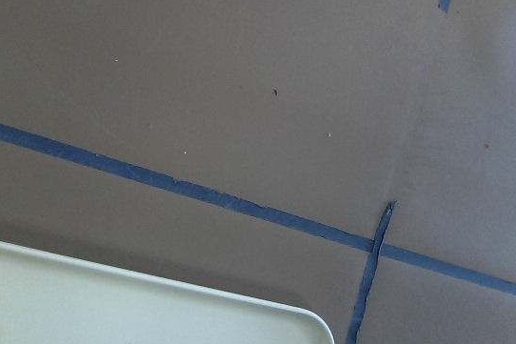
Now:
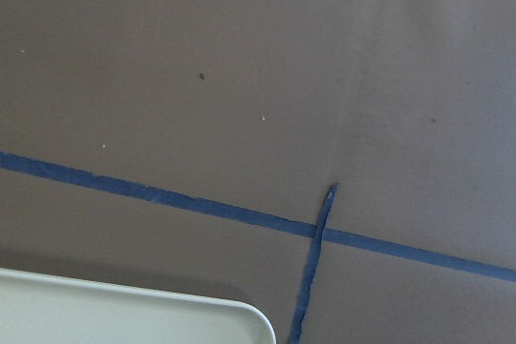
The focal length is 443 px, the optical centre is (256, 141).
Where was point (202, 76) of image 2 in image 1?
[275, 92]
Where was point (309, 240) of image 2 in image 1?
[367, 254]
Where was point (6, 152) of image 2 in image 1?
[98, 154]
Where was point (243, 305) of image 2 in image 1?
[306, 312]
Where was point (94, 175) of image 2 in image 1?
[175, 180]
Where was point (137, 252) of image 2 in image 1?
[209, 255]
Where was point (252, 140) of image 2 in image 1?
[319, 155]
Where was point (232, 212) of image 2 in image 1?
[298, 222]
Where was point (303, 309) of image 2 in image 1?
[358, 320]
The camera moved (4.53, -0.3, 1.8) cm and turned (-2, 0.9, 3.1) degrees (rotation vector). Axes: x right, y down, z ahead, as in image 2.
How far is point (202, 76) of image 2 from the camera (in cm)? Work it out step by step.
Same point in image 1: (275, 92)
Lens distortion: small
Without the rotation = (275, 92) rotated by (2, -0.9, -3.1) degrees = (265, 76)
Disparity in x = 265 - 202 = 63 px
Pixels from centre = 265 - 256 = 9 px
Depth = (focal length · move right - pixels from centre · move ahead) / disparity = (443 · 4.53 - 9 · 1.8) / 63 = (2006.79 - 16.2) / 63 = 1990.59 / 63 = 31.6 cm
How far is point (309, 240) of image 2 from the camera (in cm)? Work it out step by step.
Same point in image 1: (367, 254)
Lens distortion: small
Without the rotation = (367, 254) rotated by (2, -0.9, -3.1) degrees = (364, 231)
Disparity in x = 364 - 309 = 55 px
Pixels from centre = 364 - 256 = 108 px
Depth = (focal length · move right - pixels from centre · move ahead) / disparity = (443 · 4.53 - 108 · 1.8) / 55 = (2006.79 - 194.4) / 55 = 1812.39 / 55 = 33.0 cm
